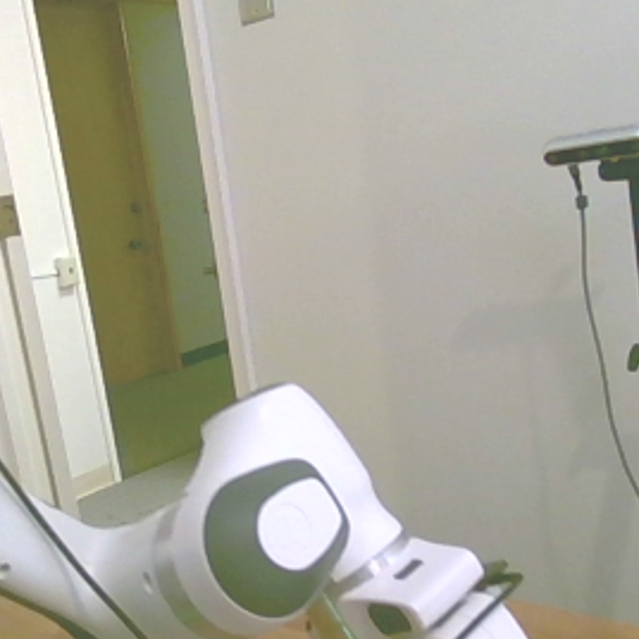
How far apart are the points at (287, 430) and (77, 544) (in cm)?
15.0
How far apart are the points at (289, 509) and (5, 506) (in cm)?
16.8
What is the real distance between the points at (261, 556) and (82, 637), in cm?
15.3
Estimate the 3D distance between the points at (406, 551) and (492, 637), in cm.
8.2
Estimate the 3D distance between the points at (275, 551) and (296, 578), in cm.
1.9
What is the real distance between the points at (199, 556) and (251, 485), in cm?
5.1
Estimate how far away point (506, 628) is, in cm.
57.0
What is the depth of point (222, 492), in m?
0.539
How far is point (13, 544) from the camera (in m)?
0.553
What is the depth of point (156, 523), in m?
0.575
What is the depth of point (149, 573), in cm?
55.7
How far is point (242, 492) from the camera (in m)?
0.537
